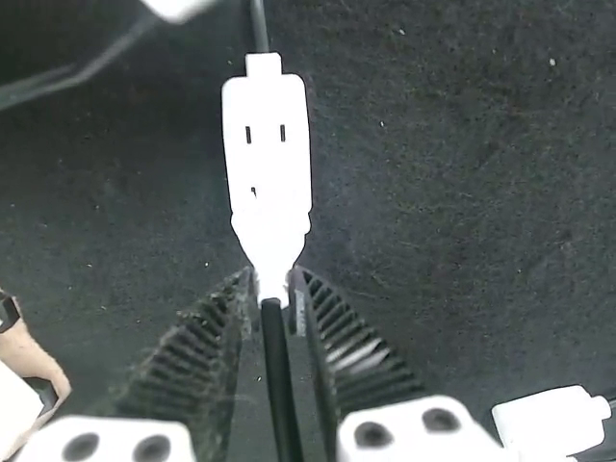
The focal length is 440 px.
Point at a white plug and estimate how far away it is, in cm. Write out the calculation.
Position in the image: (266, 132)
Opposite edges: (260, 54), (277, 297)
Span in the image = sqrt((277 - 260)**2 + (297 - 54)**2) = 244 px
Actual span ~ 8.3 cm
Distance from the camera = focal length * actual span / span in the image = 440 * 8.3 / 244 = 15.0 cm
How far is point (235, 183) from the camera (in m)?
0.145
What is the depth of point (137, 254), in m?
0.190
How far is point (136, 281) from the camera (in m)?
0.196
